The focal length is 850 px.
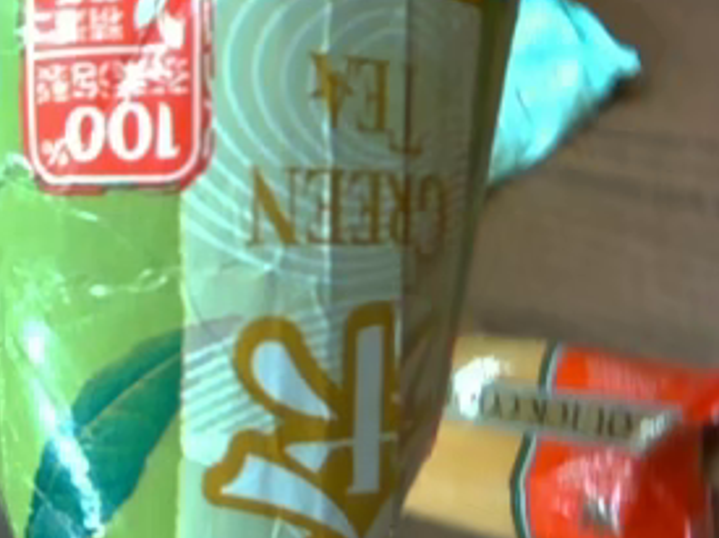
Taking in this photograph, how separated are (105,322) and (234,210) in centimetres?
1.3

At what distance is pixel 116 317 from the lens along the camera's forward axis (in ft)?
0.207

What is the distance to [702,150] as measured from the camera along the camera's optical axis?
37.9 centimetres

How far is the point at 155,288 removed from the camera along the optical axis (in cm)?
6.3

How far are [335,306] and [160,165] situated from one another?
18 mm

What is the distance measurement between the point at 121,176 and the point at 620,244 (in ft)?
1.128

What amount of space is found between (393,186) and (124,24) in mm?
25

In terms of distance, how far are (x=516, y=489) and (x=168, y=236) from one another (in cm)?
28.3

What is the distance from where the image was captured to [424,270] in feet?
0.244

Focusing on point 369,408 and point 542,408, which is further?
point 542,408

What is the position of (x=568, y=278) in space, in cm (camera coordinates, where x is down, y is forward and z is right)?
(0.4, 39.1, 8.6)

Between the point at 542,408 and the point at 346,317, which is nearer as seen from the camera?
the point at 346,317

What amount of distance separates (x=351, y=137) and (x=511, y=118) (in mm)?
354

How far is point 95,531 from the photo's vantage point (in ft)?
0.208

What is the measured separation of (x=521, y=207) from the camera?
0.416 metres

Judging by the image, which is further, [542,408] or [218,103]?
[542,408]

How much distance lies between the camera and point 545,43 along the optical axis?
1.323 feet

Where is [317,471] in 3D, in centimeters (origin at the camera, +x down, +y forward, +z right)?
(1.6, 6.9, -0.4)

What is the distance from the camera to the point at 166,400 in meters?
0.064

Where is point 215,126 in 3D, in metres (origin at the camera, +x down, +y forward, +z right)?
(-0.011, 0.063, -0.011)

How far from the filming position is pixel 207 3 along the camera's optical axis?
0.204ft
